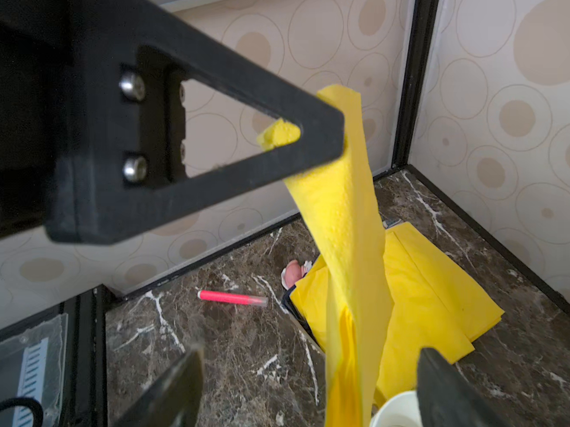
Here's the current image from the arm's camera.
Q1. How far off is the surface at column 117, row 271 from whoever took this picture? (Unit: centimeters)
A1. approximately 61 centimeters

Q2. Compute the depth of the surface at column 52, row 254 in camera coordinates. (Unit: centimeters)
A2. approximately 53 centimeters

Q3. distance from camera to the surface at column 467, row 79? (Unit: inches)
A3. approximately 20 inches

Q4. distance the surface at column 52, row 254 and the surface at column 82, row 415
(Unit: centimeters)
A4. approximately 24 centimeters

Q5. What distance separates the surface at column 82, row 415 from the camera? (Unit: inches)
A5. approximately 18 inches

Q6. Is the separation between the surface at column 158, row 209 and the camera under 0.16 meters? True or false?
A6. true

